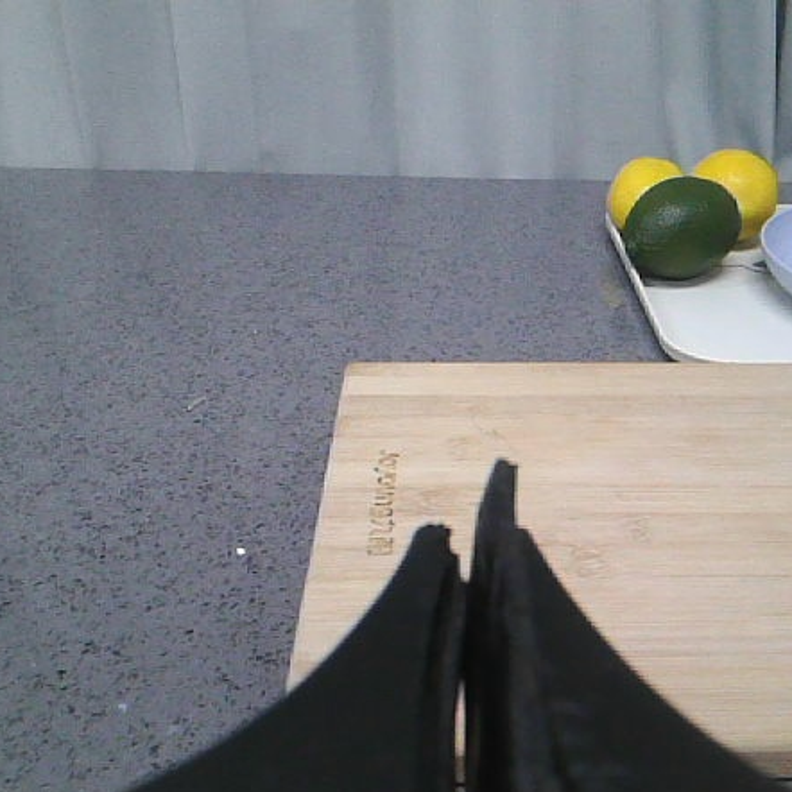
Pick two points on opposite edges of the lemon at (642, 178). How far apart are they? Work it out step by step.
Real size: about 5.3 cm
Opposite edges: (608, 209), (663, 160)
Apparent size = sqrt((663 - 608)^2 + (209 - 160)^2) = 74 px
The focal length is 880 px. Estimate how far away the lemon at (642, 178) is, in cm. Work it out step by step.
Distance = focal length * real size / apparent size = 880 * 5.3 / 74 = 63.0 cm
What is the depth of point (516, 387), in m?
0.44
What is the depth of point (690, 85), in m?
0.77
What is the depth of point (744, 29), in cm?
73.6
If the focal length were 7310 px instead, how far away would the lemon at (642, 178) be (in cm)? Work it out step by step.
Distance = focal length * real size / apparent size = 7310 * 5.3 / 74 = 523.6 cm
